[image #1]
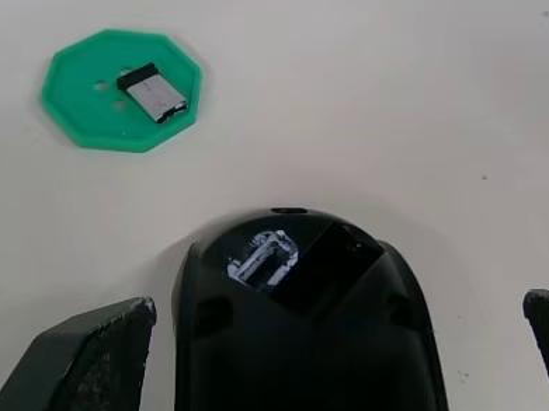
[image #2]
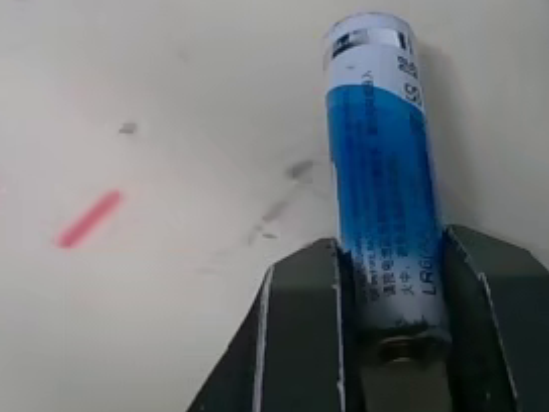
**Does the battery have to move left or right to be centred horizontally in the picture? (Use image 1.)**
Right.

